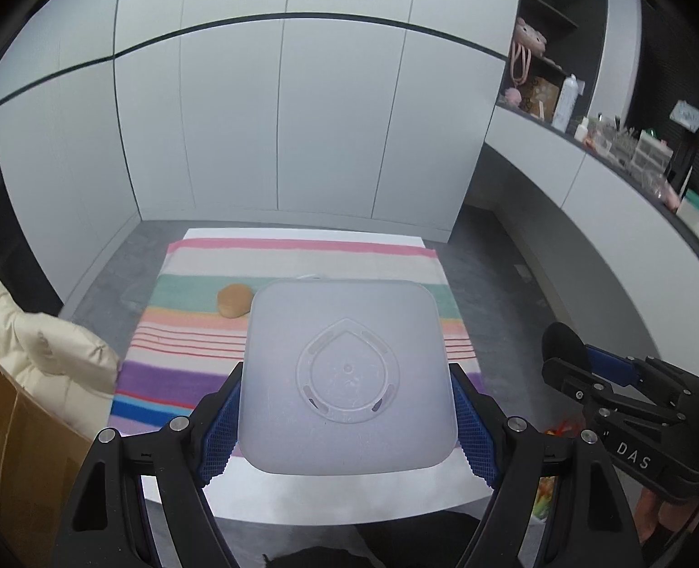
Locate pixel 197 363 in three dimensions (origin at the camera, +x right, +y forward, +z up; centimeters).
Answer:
(-21.8, 34.6, -11.2)

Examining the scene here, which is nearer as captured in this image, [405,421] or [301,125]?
[405,421]

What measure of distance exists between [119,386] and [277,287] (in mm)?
382

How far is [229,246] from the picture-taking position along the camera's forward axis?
53.1cm

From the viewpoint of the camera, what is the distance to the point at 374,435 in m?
0.088

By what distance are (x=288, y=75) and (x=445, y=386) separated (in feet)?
3.961

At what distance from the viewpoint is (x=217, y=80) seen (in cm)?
85.5

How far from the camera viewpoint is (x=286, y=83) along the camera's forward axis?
0.901 meters

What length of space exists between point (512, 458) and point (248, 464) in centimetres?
31.3

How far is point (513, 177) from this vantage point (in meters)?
1.629

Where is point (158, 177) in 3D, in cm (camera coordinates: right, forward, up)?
(-100.9, 115.2, 57.6)

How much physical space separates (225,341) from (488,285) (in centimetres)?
124.1

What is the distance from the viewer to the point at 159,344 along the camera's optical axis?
0.353m

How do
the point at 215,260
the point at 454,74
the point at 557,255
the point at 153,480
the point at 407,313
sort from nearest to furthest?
the point at 407,313
the point at 153,480
the point at 215,260
the point at 454,74
the point at 557,255

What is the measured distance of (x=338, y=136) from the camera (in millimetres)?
1080

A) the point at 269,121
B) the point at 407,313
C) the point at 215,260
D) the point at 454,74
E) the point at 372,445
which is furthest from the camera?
the point at 269,121

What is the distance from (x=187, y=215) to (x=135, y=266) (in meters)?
0.421

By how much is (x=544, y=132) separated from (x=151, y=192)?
1.819 metres

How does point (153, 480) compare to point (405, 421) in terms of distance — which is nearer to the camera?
point (405, 421)

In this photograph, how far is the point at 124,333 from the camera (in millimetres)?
821

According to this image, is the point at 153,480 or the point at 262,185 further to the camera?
the point at 262,185

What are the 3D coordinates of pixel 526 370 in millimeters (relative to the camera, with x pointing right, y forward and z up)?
(726, 936, -345)

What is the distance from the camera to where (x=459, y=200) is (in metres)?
1.280
